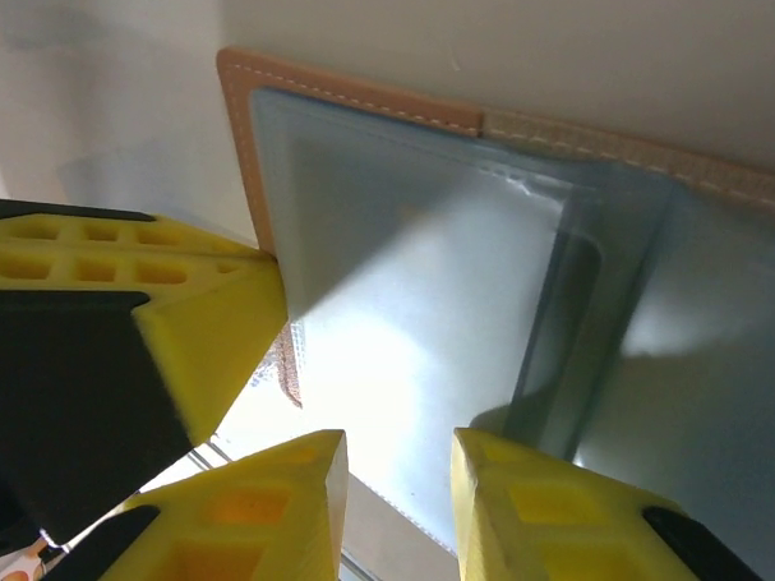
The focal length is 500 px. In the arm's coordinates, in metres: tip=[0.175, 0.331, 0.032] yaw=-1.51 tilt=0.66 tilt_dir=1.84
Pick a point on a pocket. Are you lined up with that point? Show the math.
Pocket: at (409, 300)
Spot straight below the gripper: (442, 407)
Offset right in the image: about -0.009 m
Offset up in the image: about 0.023 m
Image right, in the arm's axes = (cos(yaw), sin(yaw)) = (cos(-1.51), sin(-1.51)) = (0.061, -0.998)
Image up, in the arm's axes = (-sin(yaw), cos(yaw)) = (0.998, 0.061)
Move = offset right * image right + offset up * image up = -0.009 * (0.061, -0.998) + 0.023 * (0.998, 0.061) = (0.022, 0.010) m
Target = tip + move = (0.175, 0.331) + (0.022, 0.010) = (0.197, 0.341) m
Distance to move = sqrt(0.022^2 + 0.010^2) = 0.024 m
Lined up (within 0.02 m)? 0.024 >= 0.02, so no
